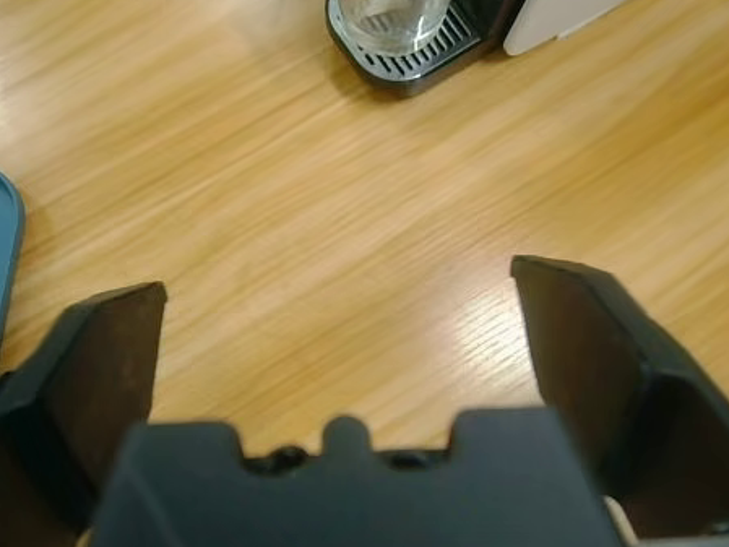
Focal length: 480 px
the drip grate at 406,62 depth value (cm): 30.9
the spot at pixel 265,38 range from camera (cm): 33.0
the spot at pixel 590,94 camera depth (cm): 34.5
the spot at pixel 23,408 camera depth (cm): 7.1
